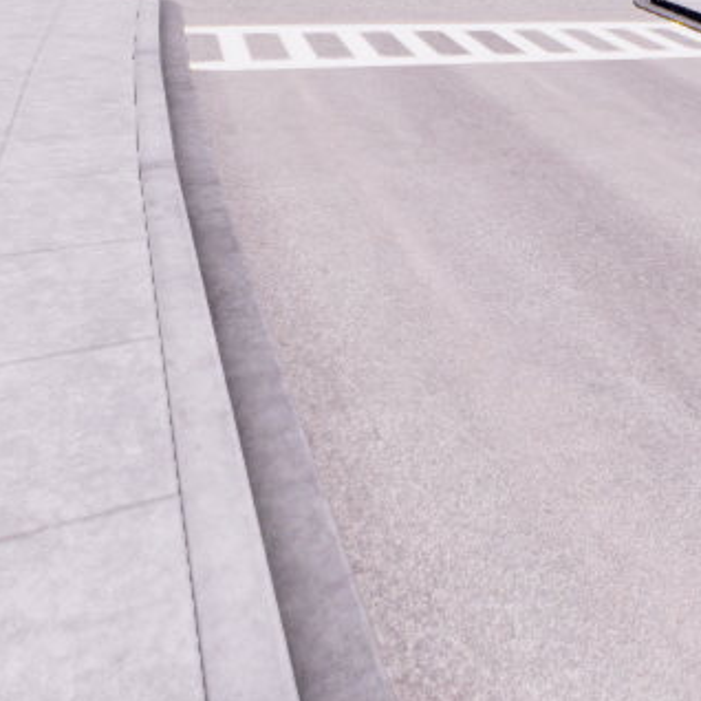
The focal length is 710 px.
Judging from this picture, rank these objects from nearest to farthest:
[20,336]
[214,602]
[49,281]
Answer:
[214,602] → [20,336] → [49,281]

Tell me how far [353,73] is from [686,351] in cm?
764

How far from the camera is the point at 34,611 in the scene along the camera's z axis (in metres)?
3.45

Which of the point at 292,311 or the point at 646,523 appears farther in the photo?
the point at 292,311

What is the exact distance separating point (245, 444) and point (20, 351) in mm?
1632

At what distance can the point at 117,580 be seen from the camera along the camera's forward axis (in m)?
3.54

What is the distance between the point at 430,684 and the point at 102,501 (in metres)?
1.86

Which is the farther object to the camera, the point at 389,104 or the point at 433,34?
the point at 433,34

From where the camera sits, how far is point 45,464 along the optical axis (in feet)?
13.6

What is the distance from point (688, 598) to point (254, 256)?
438cm

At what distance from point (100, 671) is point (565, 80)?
10455 millimetres

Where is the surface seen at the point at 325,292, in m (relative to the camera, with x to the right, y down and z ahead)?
(-0.17, -0.51, 5.89)

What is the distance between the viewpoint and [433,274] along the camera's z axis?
6.07 m

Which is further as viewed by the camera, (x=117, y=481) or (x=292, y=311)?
(x=292, y=311)

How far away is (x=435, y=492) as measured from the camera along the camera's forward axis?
13.7ft

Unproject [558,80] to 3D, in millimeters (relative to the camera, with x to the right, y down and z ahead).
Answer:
(3391, -4416, 10733)

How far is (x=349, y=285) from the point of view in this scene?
5.96 metres

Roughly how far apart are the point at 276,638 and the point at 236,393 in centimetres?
191

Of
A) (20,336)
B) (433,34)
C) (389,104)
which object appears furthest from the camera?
(433,34)

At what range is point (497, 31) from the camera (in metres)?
13.4

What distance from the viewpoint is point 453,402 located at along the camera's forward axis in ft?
15.6

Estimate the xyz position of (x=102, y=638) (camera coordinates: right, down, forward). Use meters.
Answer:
(-1.00, 1.19, 3.32)

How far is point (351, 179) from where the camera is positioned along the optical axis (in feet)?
25.1
